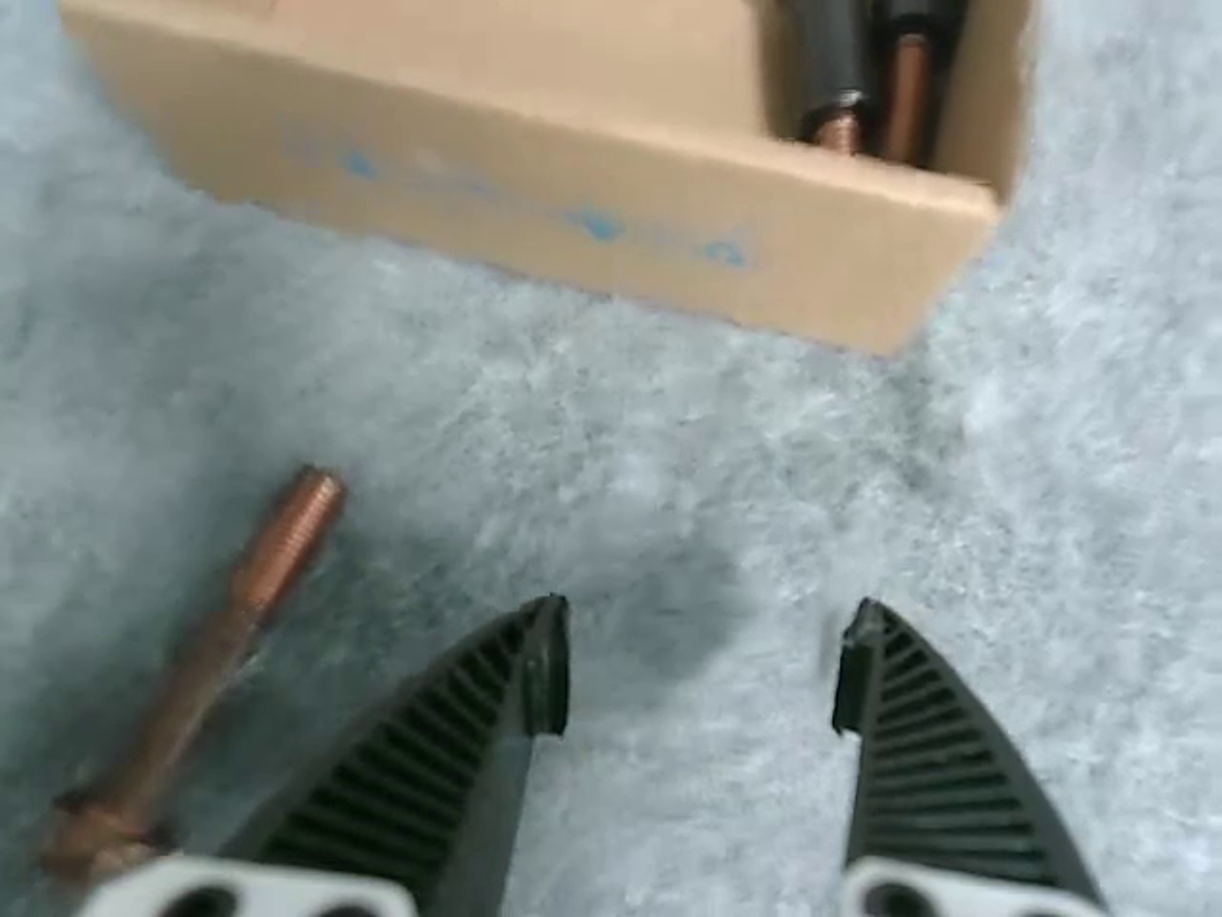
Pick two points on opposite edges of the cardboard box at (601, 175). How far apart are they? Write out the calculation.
Physical size ≈ 15.6 cm
Endpoints: (184, 175), (1014, 175)
Apparent size = 1014 - 184 = 830 px
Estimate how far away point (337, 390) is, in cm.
16.9
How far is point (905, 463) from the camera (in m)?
0.17
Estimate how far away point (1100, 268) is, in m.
0.18
